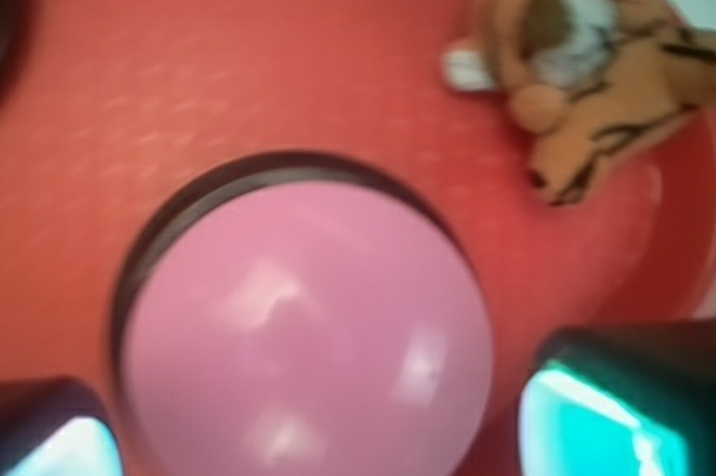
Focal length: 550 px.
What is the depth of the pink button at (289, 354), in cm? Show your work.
True size ≈ 7.0 cm
Edge pixels: (146, 440), (462, 251)
Apparent size = √((462 − 146)² + (440 − 251)²) = 368 px
Depth = focal length × true size ÷ apparent size = 550 × 7.0 ÷ 368 = 10.5 cm
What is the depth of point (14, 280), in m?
0.127
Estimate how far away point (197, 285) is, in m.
0.100
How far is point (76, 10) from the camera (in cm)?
13.0
